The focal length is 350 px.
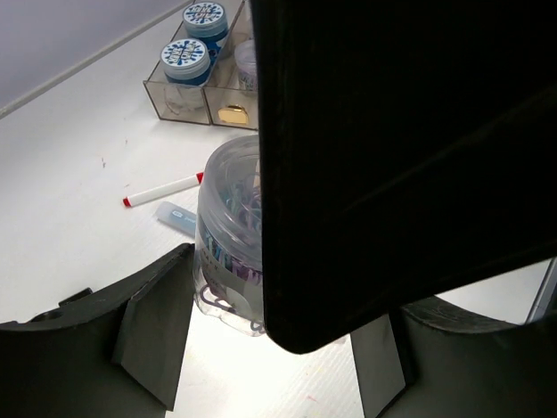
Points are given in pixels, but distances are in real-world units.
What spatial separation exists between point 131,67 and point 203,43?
0.166 m

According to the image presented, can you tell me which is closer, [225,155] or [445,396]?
[445,396]

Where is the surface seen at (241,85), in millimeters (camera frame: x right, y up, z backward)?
(-49, 166, -471)

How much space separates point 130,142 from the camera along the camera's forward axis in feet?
1.566

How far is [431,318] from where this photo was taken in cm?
6.9

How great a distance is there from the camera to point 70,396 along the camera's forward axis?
65 millimetres

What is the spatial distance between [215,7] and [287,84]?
551mm

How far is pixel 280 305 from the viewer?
0.240 feet

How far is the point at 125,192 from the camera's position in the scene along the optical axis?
0.433 meters

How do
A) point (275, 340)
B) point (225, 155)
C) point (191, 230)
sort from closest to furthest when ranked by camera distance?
point (275, 340), point (225, 155), point (191, 230)

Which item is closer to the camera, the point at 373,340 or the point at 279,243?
the point at 279,243

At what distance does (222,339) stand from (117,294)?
268 mm

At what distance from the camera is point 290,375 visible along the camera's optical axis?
1.050ft

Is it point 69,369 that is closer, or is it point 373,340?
point 69,369

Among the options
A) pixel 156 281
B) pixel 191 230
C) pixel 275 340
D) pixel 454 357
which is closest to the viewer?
pixel 454 357

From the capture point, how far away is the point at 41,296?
365 mm

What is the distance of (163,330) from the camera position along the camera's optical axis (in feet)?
0.349

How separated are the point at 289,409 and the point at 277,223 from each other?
299 millimetres

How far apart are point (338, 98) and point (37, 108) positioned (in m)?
0.605

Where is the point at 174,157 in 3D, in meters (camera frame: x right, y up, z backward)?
(-0.137, 0.068, -0.461)

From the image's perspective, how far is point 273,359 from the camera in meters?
0.327

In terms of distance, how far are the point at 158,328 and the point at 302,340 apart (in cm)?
4.8

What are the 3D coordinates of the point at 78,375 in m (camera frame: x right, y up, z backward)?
(-0.037, -0.031, -0.064)
